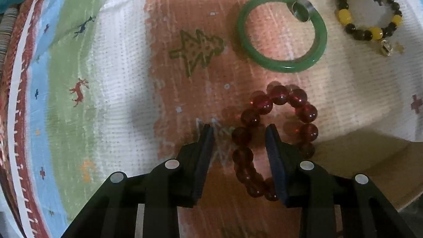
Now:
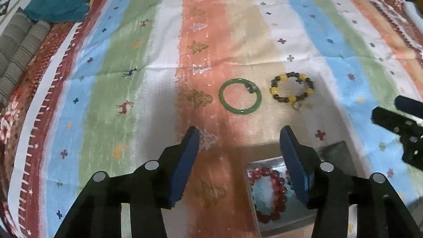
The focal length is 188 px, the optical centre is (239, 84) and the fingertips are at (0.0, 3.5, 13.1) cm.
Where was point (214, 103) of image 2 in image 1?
[228, 52]
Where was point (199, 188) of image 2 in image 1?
out of view
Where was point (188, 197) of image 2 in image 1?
out of view
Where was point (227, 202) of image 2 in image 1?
out of view
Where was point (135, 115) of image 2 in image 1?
[93, 102]
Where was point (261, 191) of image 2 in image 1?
out of view
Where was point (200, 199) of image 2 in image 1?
out of view
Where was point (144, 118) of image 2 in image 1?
[105, 106]
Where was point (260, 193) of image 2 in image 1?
out of view
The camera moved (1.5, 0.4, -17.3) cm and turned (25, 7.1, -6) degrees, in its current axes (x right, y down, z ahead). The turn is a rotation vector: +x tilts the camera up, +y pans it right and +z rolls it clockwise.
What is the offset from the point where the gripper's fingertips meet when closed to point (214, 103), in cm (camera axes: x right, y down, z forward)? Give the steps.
In image 1: (228, 52)
Lens distortion: small
Corrected for the turn = (228, 52) rotated by (-25, -7.1, 6) degrees = (203, 133)
Disparity in y = 133 - 103 = 30 px
Pixels from centre = 133 - 84 = 49 px
Depth = (focal length × move down - pixels from centre × move ahead) / disparity = (188 × 0.4 - 49 × (-17.3)) / 30 = (75.2 - (-847.7)) / 30 = 922.9 / 30 = 30.8 cm
Right of the camera = (x - centre x) × depth / focal length = (214 - 239) × 30.8 / 188 = -4.1 cm
Down from the camera = (y - centre y) × depth / focal length = (103 - 84) × 30.8 / 188 = 3.1 cm
Offset = (right, down, depth) - fingertips = (-4.1, 3.1, 30.8) - (0.0, 3.5, 13.1) = (-4.1, -0.4, 17.7) cm
Is that point where the fingertips would close? no
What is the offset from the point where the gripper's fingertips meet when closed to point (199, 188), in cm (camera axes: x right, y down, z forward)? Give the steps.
In image 1: out of view, so can't triangulate
Estimated depth ≈ 21.8 cm
Right of the camera ≈ -5.3 cm
Down from the camera ≈ 13.7 cm
Offset = (right, down, depth) - fingertips = (-5.3, 13.7, 21.8) - (0.0, 3.5, 13.1) = (-5.3, 10.2, 8.7) cm
Is that point where the fingertips would close? no
